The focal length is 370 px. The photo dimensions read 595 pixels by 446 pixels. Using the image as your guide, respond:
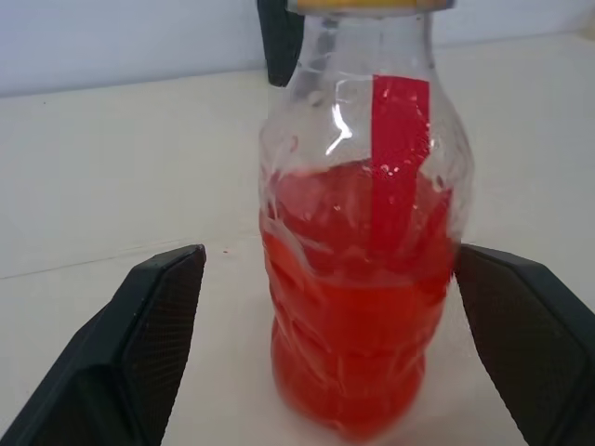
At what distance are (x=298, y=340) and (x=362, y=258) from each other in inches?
1.52

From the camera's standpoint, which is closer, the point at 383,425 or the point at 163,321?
the point at 163,321

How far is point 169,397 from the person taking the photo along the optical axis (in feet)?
0.239

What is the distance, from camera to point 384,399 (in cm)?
12.1

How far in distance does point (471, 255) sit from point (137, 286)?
77 mm

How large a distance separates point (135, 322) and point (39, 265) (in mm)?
191

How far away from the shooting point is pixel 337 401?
0.387 feet

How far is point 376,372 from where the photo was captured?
0.359 feet

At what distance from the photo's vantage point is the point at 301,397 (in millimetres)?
127

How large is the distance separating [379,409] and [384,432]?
0.016 meters

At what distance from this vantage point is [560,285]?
0.070m

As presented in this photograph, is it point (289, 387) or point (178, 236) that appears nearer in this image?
point (289, 387)

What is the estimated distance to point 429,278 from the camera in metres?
0.091

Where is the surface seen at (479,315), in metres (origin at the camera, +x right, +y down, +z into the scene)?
(0.044, 0.021, 0.087)

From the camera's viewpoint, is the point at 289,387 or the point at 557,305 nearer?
the point at 557,305

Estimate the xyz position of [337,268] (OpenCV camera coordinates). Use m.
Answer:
(0.010, 0.010, 0.089)

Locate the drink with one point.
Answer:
(359,307)

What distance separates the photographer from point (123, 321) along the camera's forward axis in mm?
62
